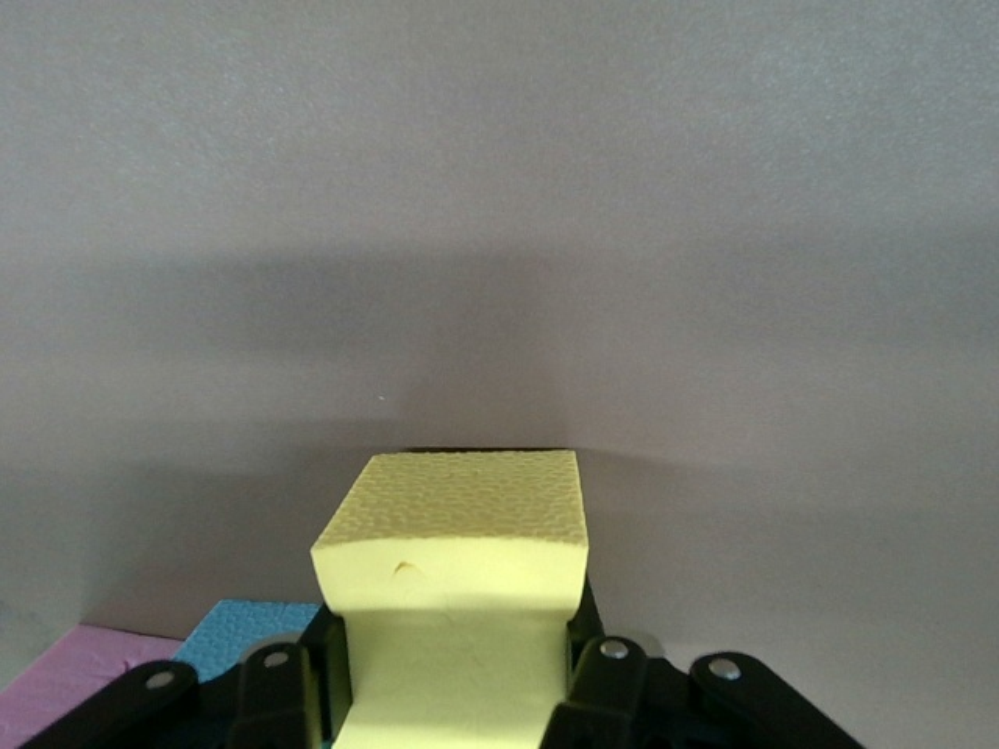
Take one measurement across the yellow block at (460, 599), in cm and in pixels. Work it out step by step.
True size: about 5.3 cm
Edges: (325, 599), (578, 599)
Apparent size = 578 - 325 = 253 px
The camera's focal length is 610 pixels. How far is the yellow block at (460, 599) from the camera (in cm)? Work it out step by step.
Depth = focal length * true size / apparent size = 610 * 5.3 / 253 = 12.8 cm
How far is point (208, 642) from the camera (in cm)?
19.7
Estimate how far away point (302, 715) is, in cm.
9.1
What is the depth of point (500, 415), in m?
0.182
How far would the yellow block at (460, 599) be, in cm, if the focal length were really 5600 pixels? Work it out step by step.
Depth = focal length * true size / apparent size = 5600 * 5.3 / 253 = 117.3 cm
